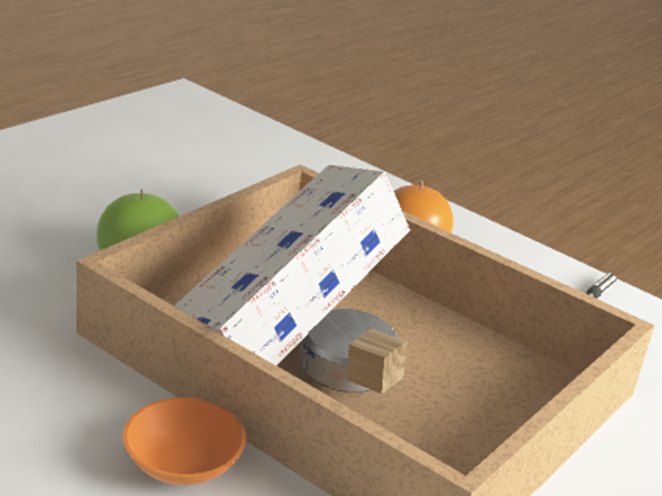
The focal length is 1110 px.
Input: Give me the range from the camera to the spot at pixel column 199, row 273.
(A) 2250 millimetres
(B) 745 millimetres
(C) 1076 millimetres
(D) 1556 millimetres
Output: (C) 1076 millimetres
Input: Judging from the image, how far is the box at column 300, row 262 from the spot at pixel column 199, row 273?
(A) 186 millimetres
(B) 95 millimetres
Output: (A) 186 millimetres
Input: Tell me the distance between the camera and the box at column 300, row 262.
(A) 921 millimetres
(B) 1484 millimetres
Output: (A) 921 millimetres
